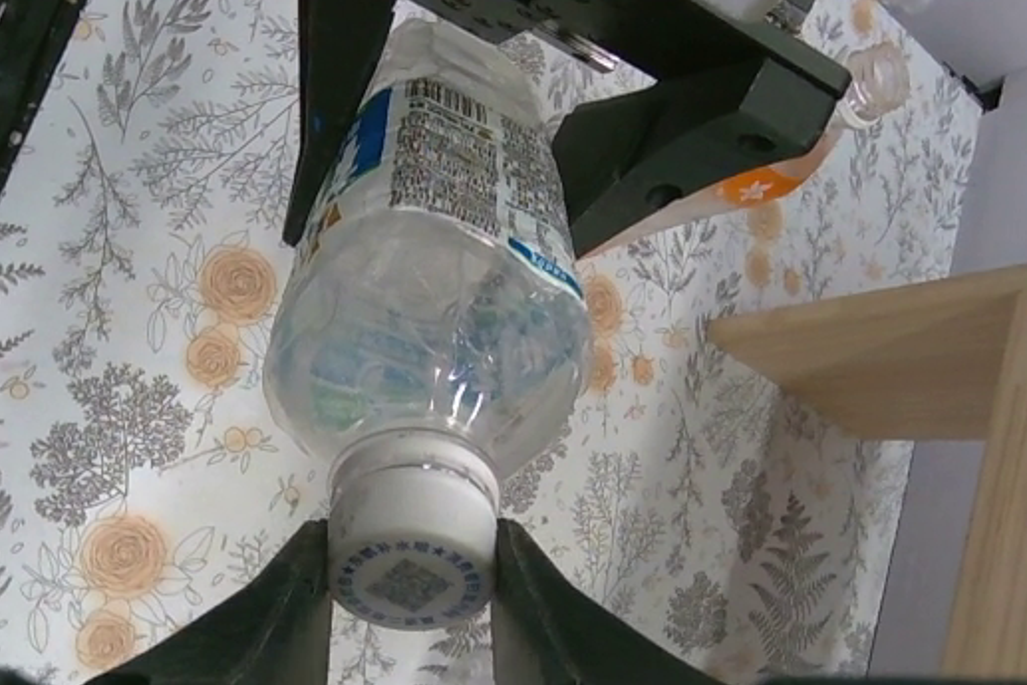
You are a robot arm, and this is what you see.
Operator: Estimate how far the bottle at (432,346) lies from the white cap at (414,491) in the physical scene.
Robot: Around 33 millimetres
Operator: Set the gripper width for the white cap at (414,491): how wide is it?
Robot: Around 28 millimetres
Operator: The printed code at (436,92) or the white cap at (414,491): which one is nearer the camera?
Robot: The white cap
